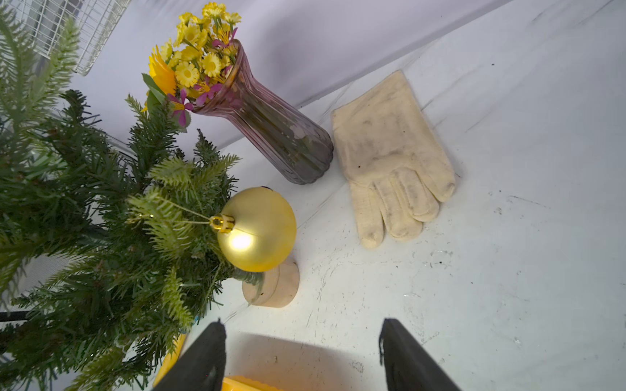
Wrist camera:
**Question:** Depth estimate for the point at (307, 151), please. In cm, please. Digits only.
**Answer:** 38.2

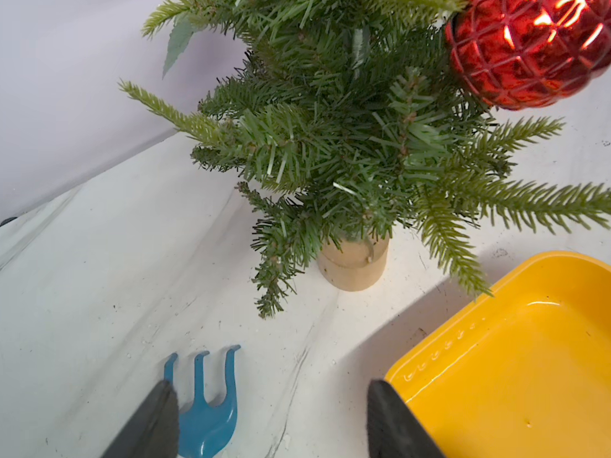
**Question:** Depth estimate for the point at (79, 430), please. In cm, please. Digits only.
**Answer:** 36.1

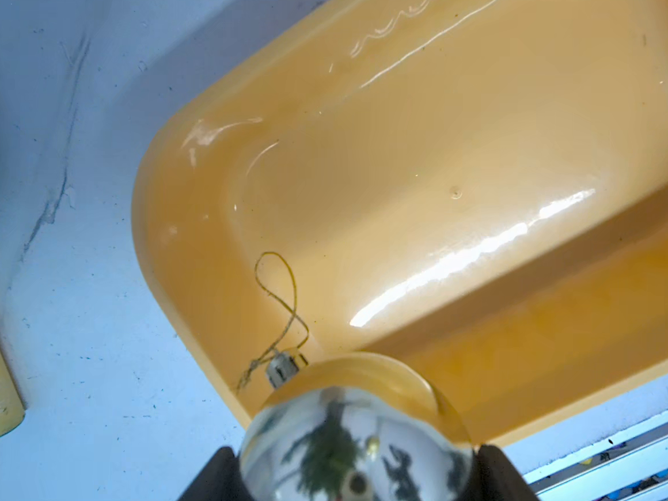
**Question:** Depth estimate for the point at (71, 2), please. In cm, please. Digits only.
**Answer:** 19.1

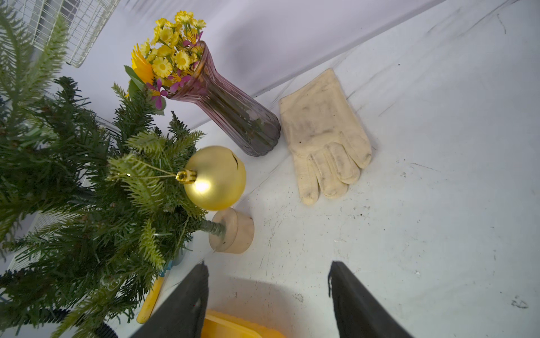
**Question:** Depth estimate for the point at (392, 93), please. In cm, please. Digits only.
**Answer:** 31.2

